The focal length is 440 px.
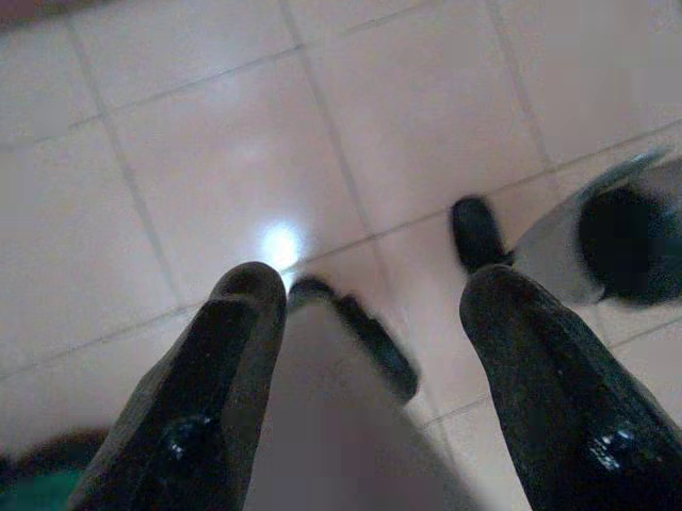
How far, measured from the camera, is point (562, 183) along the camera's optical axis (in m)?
0.618

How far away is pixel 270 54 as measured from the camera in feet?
1.868

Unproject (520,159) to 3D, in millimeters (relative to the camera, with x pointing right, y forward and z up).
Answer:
(255, 610, 133)

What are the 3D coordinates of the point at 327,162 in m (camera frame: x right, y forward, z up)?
(-0.019, 0.585, 0.122)

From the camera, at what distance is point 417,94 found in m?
0.591

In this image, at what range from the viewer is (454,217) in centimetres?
60.3

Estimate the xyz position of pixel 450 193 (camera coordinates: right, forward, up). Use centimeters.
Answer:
(15.2, 60.4, 8.3)

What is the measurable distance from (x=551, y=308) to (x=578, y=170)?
0.636 m

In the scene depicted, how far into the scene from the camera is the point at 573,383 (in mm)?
62

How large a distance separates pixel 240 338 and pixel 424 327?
56.4 centimetres

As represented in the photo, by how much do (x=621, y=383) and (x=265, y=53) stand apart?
0.597 metres

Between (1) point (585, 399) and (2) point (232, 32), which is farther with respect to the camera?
(2) point (232, 32)

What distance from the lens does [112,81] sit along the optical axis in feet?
1.814

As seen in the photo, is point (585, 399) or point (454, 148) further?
point (454, 148)

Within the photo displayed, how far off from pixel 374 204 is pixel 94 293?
392mm

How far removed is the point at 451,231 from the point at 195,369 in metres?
0.574

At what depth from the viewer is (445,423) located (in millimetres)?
615

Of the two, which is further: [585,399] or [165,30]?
[165,30]

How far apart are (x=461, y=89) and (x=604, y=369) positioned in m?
0.600

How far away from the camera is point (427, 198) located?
601 millimetres

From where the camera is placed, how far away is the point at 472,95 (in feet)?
1.966
